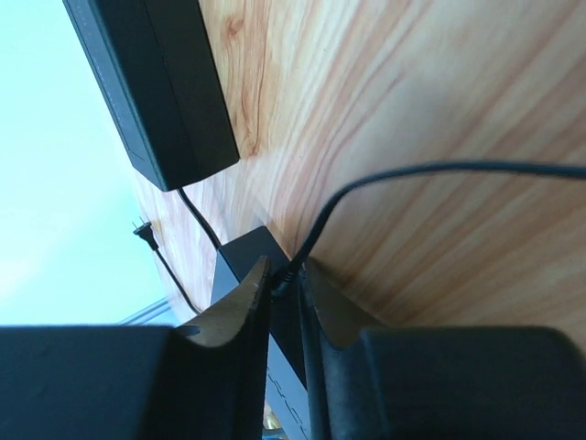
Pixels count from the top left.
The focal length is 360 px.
1. Pixel (x=90, y=135) and pixel (x=398, y=110): which is further from the camera? Answer in a sentence.
My answer is pixel (x=90, y=135).
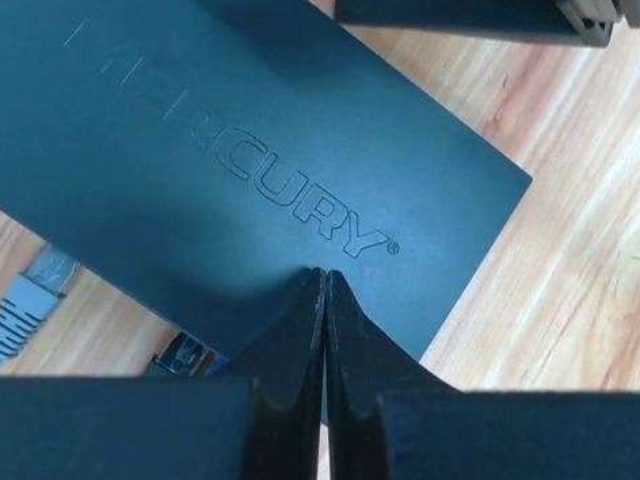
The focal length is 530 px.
2. Pixel (x=564, y=326) and pixel (x=72, y=58): which is further from the camera? Answer in a sentence.
My answer is pixel (x=564, y=326).
